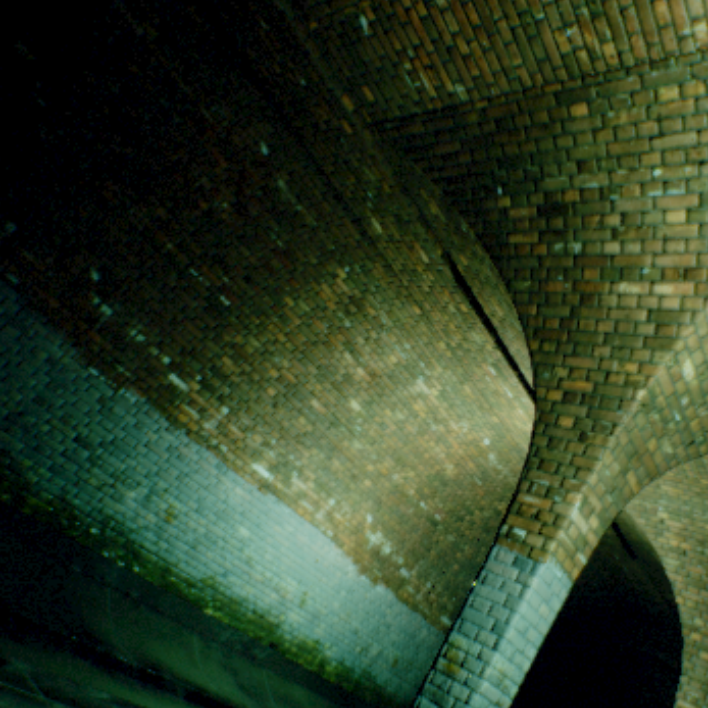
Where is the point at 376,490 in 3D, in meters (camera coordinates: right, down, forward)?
(0.37, 2.08, 9.71)

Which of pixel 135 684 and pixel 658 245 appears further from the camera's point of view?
pixel 135 684

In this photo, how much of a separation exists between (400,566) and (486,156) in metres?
7.17

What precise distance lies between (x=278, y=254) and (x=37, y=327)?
2.48 m

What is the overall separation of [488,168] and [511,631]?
136 inches

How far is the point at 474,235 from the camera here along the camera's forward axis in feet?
18.4

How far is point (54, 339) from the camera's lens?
704 cm

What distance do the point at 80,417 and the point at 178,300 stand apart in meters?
1.59

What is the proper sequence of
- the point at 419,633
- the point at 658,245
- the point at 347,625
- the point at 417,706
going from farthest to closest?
1. the point at 419,633
2. the point at 347,625
3. the point at 658,245
4. the point at 417,706

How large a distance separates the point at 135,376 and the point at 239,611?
11.1ft

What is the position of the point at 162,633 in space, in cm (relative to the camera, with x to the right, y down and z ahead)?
(-212, 317, 742)

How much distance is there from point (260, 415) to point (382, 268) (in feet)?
8.15

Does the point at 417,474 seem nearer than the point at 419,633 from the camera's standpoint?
Yes

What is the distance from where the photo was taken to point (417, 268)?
6.96 meters

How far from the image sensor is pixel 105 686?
5320 millimetres

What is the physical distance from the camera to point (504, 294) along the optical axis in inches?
241

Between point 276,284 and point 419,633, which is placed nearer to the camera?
point 276,284

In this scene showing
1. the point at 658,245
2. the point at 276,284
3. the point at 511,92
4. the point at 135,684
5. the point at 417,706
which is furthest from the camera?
the point at 276,284

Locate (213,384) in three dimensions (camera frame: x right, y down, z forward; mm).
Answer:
(-1603, 407, 8064)

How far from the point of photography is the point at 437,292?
710 centimetres

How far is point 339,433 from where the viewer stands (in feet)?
29.8

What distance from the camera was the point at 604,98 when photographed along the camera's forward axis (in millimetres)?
4234

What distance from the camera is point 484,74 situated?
15.5 ft
